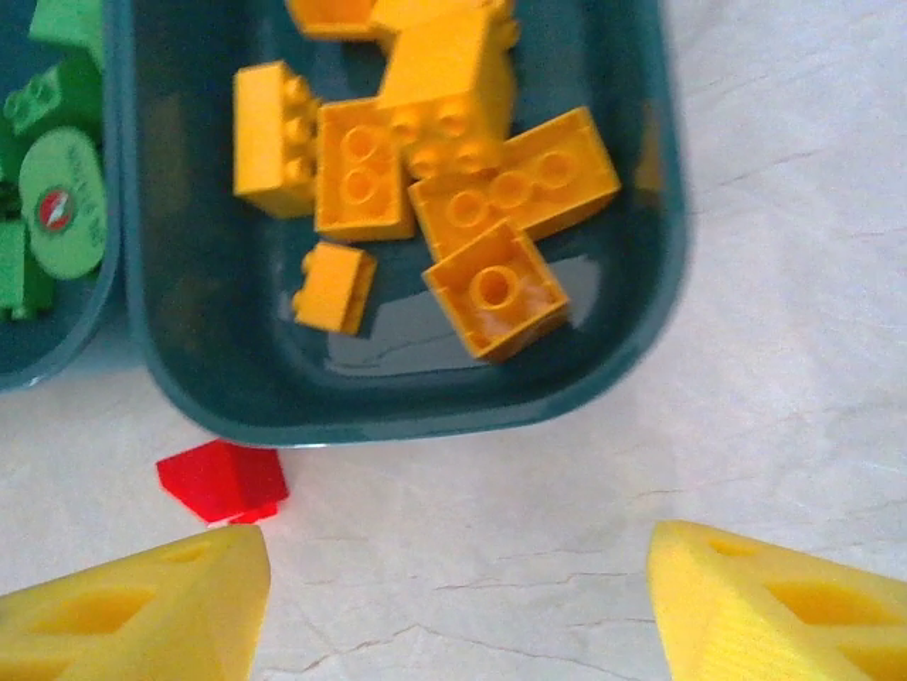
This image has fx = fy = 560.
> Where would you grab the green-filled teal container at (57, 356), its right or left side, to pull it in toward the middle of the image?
Right
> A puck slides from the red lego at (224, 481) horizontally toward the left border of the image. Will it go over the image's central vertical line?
No
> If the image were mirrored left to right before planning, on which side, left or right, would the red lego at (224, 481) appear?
Right
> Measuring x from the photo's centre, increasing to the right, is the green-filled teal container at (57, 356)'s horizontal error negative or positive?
Negative
